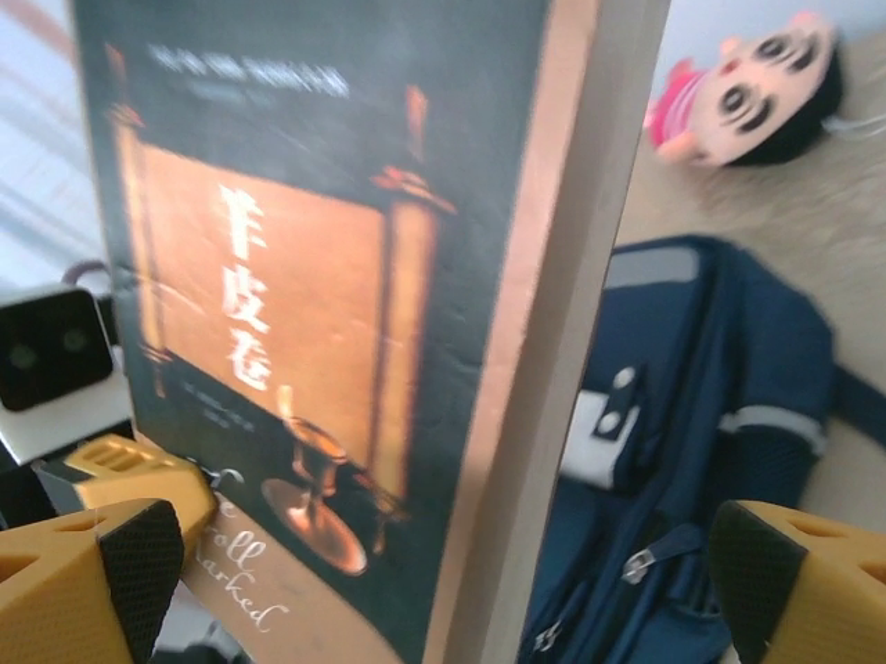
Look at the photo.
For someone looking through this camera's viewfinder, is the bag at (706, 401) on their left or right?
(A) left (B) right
B
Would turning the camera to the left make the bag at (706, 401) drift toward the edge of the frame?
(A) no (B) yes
B
